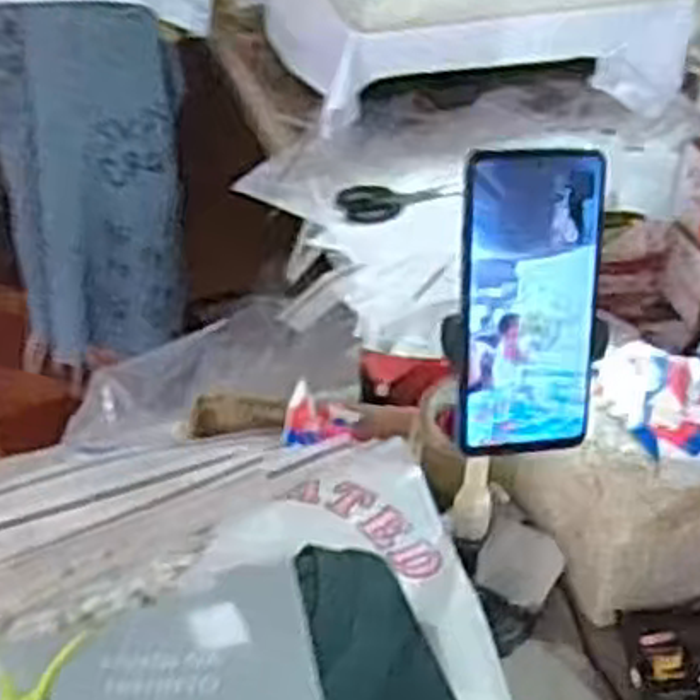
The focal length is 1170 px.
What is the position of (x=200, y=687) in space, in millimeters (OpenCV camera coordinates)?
(-71, 161, 556)

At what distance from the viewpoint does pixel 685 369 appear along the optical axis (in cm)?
88.5

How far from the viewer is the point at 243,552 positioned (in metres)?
0.657

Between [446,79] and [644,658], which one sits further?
[446,79]

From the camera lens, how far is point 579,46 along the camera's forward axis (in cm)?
154.9

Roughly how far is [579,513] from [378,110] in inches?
33.77

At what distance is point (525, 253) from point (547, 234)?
1.5 cm

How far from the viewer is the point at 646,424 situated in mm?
833

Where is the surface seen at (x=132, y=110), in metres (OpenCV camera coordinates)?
(-0.265, -0.293, 1.503)

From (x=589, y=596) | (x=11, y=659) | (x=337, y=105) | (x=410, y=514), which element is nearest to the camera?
(x=11, y=659)

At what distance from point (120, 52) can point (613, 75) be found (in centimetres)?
63.5

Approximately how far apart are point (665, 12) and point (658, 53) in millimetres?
51

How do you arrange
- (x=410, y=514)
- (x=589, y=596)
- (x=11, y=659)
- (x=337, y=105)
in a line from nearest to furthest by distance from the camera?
1. (x=11, y=659)
2. (x=410, y=514)
3. (x=589, y=596)
4. (x=337, y=105)

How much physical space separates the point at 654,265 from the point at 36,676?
2.381 feet

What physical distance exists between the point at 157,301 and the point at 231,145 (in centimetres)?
44.0

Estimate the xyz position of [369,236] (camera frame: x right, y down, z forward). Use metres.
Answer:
(0.023, -0.123, 1.302)

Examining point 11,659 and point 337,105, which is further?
point 337,105

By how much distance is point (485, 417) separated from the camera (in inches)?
25.27

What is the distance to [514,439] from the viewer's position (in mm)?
653

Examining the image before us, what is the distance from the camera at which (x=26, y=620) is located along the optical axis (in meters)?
0.595

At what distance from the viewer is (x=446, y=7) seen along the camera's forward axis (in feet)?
4.747

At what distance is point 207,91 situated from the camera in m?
1.937

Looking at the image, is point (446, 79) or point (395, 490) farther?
point (446, 79)
